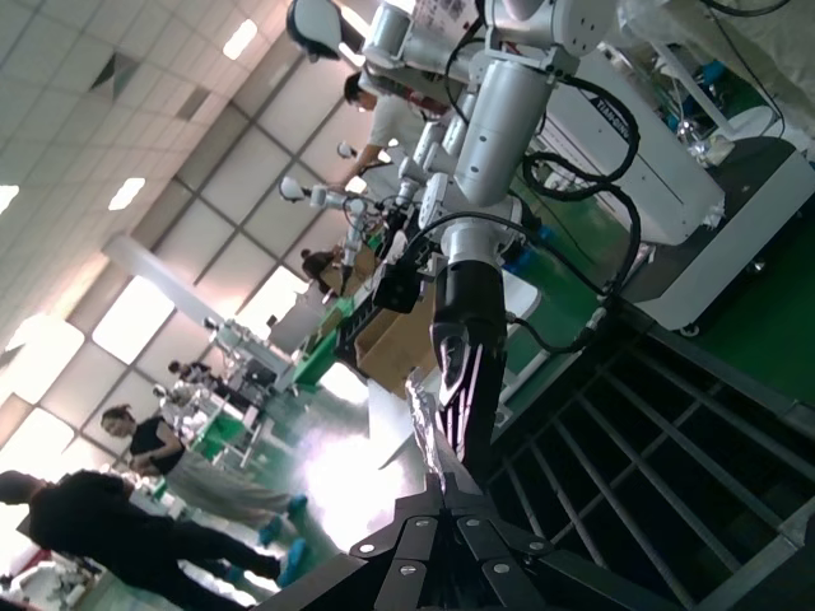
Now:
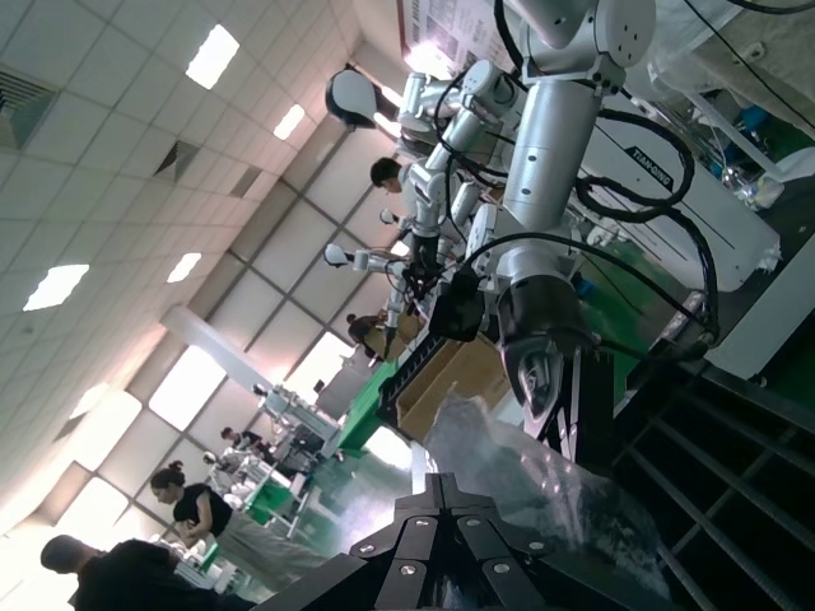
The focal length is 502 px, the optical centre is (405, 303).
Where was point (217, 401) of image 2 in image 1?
[165, 334]
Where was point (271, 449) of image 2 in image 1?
[223, 382]
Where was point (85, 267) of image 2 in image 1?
[15, 189]
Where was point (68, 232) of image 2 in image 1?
out of view
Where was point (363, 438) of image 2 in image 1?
[318, 374]
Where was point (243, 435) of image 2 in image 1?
[194, 366]
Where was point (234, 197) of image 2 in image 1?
[181, 120]
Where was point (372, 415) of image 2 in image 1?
[329, 353]
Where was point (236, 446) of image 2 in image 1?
[186, 378]
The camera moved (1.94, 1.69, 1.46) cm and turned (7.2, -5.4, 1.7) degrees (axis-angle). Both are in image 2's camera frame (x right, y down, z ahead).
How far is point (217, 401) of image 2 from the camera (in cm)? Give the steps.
Match in image 1: (165, 334)
Lens distortion: small
Corrected for the turn = (165, 334) rotated by (-7.2, 5.4, -1.7) degrees = (219, 402)
Shift in x = 219 - 217 = 2 px, too small to triangulate
Estimated depth ≈ 708.8 cm
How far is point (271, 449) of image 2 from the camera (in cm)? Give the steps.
Match in image 1: (223, 382)
Lens distortion: small
Corrected for the turn = (223, 382) rotated by (-7.2, 5.4, -1.7) degrees = (274, 450)
Shift in x = 274 - 271 = 3 px, too small to triangulate
Estimated depth ≈ 670.2 cm
